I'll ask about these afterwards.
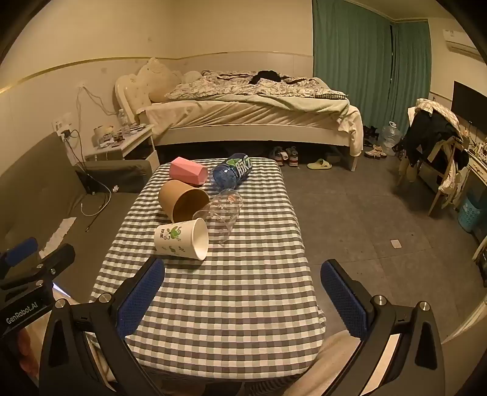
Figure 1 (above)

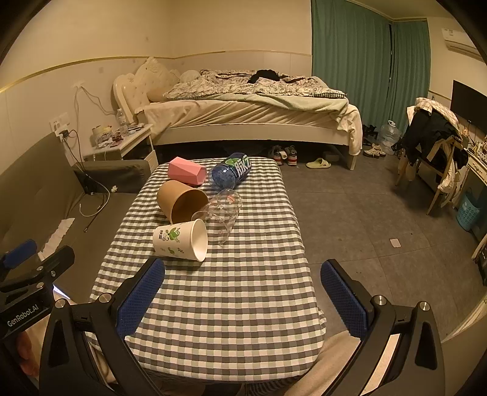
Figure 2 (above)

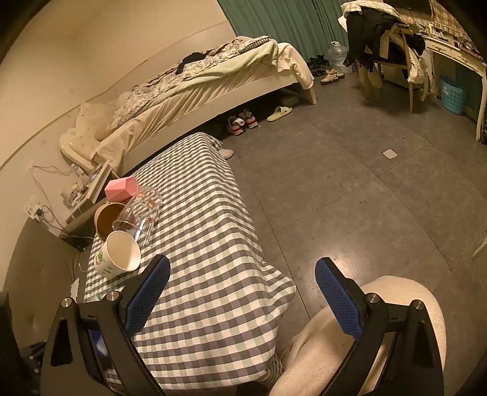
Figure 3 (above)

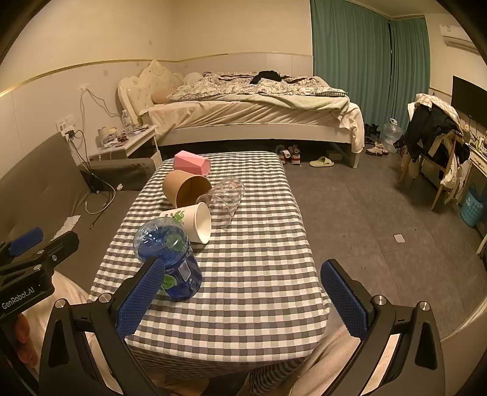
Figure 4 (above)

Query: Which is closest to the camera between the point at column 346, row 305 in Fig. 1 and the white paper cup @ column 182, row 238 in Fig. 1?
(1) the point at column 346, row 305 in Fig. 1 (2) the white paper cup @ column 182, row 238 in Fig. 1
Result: (1)
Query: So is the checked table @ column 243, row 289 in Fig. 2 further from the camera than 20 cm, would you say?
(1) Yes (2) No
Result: (1)
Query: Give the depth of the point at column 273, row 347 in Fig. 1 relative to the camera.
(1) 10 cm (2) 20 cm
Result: (2)
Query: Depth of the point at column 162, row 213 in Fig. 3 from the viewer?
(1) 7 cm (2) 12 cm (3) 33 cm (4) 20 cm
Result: (3)
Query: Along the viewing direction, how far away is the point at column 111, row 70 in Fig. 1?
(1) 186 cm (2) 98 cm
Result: (2)
